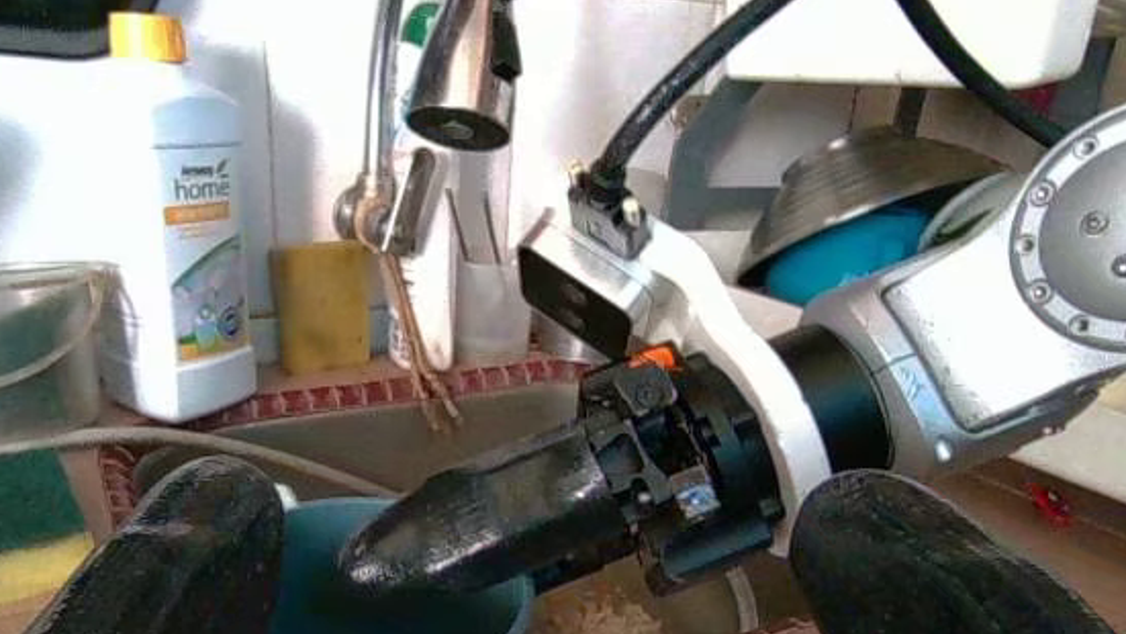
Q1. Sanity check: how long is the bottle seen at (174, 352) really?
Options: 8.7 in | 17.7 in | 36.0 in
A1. 8.7 in

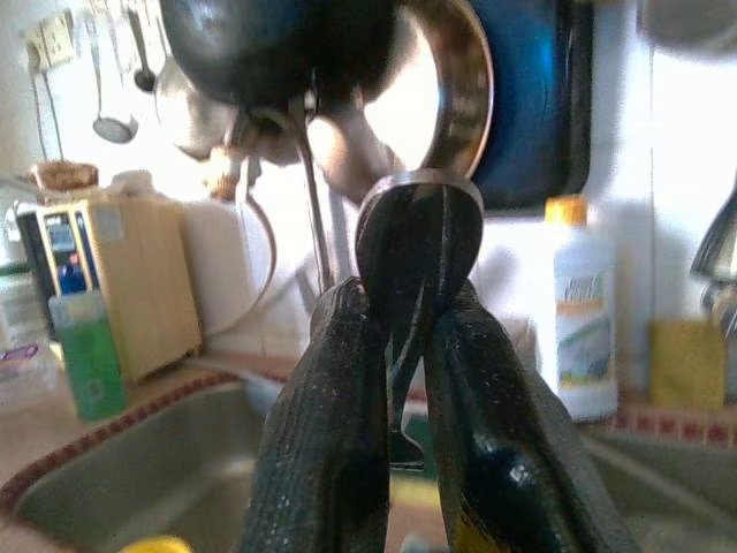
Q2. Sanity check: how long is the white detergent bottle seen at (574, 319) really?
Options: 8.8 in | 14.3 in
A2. 8.8 in

